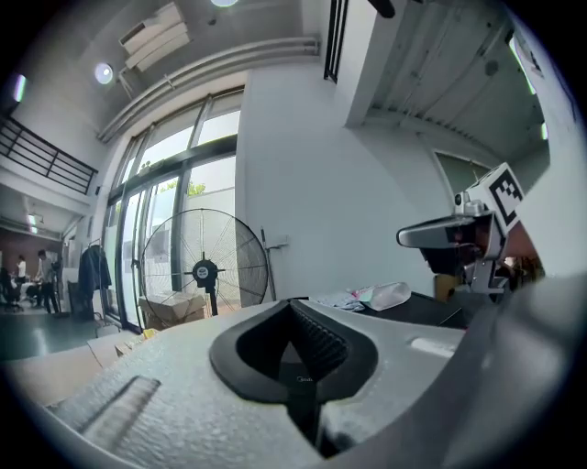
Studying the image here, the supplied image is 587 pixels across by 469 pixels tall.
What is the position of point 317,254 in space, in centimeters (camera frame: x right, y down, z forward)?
(19.9, 17.0, 105.2)

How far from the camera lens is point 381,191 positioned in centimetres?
111.6

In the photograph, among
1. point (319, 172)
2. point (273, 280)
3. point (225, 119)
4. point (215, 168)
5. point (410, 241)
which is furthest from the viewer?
point (225, 119)

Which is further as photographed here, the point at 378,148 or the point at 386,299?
the point at 378,148

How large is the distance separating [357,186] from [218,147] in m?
1.875

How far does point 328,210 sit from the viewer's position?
43.67 inches

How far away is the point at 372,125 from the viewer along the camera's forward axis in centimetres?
127.3

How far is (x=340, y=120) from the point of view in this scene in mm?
1299

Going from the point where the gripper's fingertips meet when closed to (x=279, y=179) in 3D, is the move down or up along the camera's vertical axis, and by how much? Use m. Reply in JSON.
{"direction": "up", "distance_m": 0.530}

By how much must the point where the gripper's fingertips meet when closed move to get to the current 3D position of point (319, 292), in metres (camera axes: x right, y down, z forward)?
(0.203, 0.410, 0.889)

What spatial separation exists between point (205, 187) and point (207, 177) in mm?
167

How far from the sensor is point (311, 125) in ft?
4.258

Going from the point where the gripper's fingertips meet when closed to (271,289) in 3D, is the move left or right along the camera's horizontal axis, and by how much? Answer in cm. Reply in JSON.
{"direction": "left", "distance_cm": 16.1}

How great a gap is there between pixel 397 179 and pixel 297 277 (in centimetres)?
133.5

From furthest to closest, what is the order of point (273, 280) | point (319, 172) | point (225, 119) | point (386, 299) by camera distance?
point (225, 119) > point (319, 172) > point (273, 280) > point (386, 299)

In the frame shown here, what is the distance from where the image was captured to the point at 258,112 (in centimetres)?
140.1

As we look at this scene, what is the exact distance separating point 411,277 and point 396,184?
874 millimetres

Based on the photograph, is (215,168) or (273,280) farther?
(215,168)

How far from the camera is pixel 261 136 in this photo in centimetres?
130.5

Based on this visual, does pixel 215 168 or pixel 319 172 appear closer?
pixel 319 172

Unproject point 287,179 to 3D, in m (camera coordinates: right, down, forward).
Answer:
(-0.040, -0.464, 1.180)

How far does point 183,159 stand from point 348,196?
2.355 meters

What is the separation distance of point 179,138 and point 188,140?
44.3 centimetres

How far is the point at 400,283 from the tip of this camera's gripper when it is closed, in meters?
0.563

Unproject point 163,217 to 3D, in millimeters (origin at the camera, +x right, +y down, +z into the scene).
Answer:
(-1924, -222, 1637)

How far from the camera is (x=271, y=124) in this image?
1.335 m

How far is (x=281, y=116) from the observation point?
1.353 m
